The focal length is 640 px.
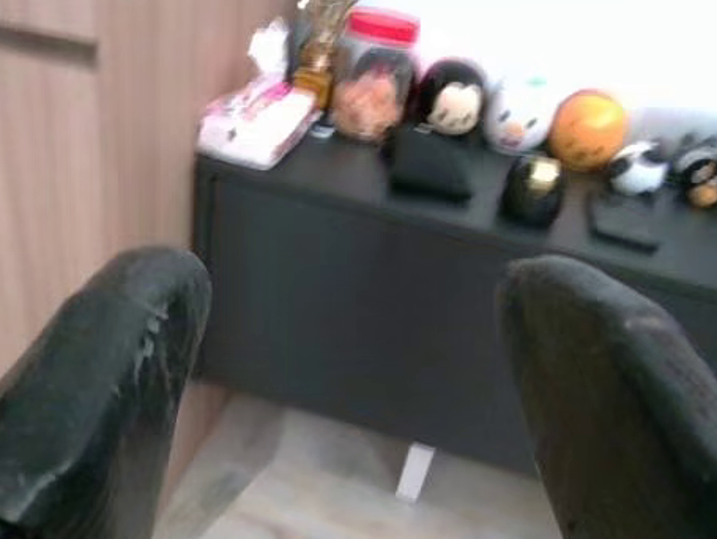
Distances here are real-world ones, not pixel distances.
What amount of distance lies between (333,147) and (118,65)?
35.2cm

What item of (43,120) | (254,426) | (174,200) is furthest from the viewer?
(254,426)

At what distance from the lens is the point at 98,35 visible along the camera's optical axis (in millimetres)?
507

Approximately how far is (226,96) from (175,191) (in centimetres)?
13.9

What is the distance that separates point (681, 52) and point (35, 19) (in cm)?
86.3

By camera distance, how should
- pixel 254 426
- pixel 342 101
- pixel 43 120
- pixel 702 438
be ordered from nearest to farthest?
pixel 702 438 → pixel 43 120 → pixel 342 101 → pixel 254 426

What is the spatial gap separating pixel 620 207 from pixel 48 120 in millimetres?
665

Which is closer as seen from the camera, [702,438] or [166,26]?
[702,438]

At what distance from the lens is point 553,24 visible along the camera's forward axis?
97.1cm

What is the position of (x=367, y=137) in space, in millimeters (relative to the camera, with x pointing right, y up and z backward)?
(11, 181, -886)

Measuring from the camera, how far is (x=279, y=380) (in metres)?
0.865

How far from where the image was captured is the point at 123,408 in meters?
0.060

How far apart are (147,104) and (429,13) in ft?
1.807

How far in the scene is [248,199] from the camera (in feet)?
2.451

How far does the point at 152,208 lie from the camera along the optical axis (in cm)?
66.2

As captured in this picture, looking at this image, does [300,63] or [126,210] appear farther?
[300,63]

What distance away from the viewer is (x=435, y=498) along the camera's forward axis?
41.60 inches

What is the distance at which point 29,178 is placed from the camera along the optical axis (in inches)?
23.12

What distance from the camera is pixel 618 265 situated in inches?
27.99

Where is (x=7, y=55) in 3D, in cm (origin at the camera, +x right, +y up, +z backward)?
(-29.9, 18.2, -53.0)

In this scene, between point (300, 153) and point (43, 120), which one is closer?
point (43, 120)

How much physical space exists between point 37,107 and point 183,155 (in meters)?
0.181

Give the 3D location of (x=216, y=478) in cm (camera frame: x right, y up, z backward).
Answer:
(-23.1, -33.8, -100.6)
